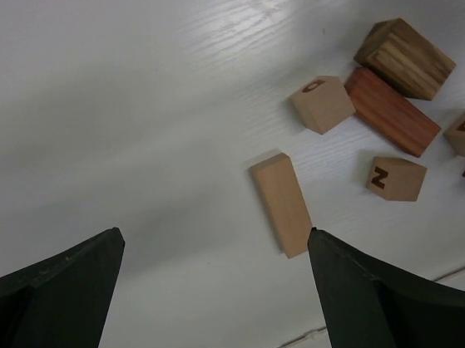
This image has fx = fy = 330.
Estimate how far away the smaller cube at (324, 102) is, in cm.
22.8
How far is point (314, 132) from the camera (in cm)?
26.1
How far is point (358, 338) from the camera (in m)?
0.09
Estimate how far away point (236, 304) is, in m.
0.31
